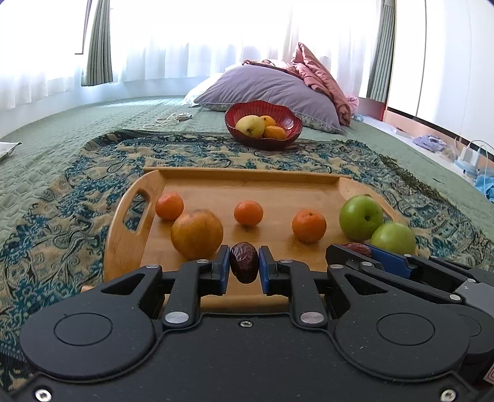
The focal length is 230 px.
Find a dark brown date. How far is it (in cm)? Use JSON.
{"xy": [244, 261], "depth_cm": 13.7}
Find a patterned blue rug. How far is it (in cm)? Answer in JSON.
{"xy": [62, 201], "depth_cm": 28.9}
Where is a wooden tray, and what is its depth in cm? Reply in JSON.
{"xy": [247, 186], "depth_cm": 36.9}
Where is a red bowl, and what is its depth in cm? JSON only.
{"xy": [290, 124], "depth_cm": 64.2}
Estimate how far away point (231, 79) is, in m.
1.002
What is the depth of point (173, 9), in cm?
119.6
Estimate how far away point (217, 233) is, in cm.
21.3
